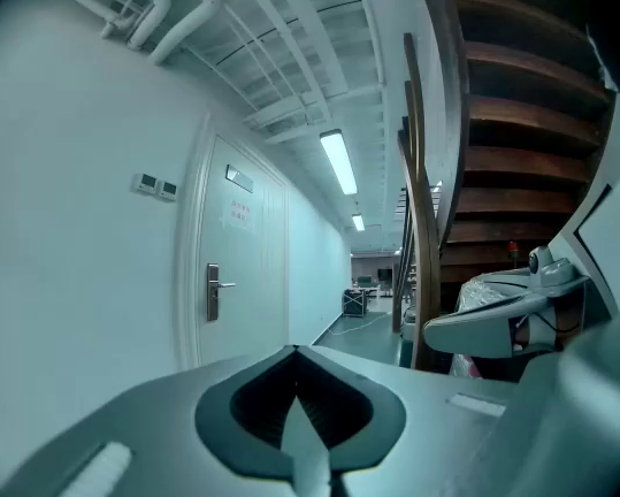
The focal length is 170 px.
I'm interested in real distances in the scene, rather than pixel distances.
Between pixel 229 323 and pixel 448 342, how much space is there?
1.116 metres

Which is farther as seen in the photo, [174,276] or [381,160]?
[381,160]

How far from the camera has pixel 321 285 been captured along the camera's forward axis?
2.617 meters

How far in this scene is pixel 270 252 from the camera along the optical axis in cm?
143.6

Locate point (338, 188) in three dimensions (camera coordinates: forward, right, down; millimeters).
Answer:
(2800, 476, -995)

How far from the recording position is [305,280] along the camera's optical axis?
6.764ft

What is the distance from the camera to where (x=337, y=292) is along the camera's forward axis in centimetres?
361.7

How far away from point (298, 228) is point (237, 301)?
1.148m

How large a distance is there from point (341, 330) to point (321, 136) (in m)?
2.919

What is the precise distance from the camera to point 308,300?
6.972 feet

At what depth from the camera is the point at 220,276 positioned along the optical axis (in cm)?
93.0

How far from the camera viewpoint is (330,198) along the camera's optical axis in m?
3.162

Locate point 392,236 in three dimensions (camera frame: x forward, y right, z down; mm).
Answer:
(4484, 2222, -345)

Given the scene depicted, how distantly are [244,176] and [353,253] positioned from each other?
4.178m

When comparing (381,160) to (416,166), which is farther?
(381,160)

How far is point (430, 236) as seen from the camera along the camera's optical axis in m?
1.110

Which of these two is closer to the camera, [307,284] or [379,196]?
[307,284]

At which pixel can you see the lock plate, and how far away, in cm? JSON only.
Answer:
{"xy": [213, 293], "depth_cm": 86.4}
